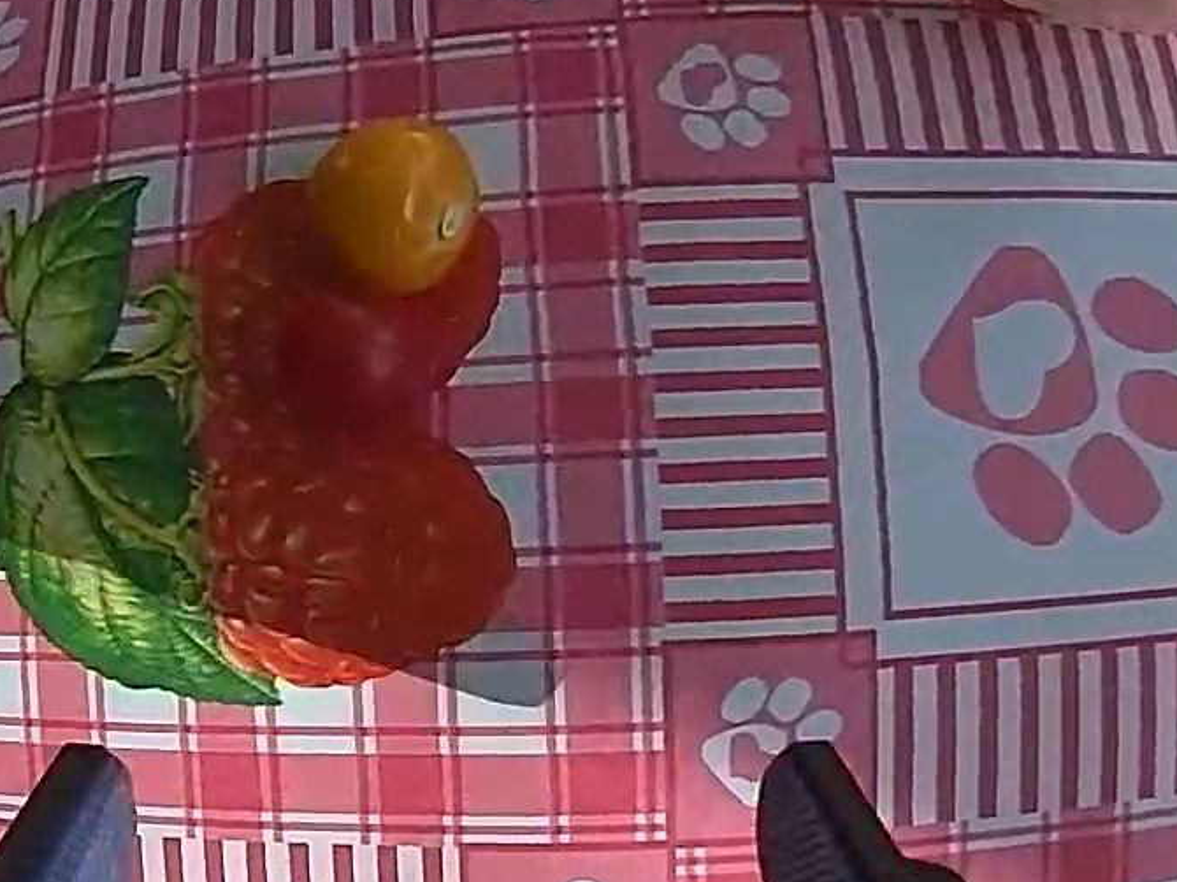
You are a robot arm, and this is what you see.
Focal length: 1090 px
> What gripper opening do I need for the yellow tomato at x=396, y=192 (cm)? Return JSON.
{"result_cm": 2}
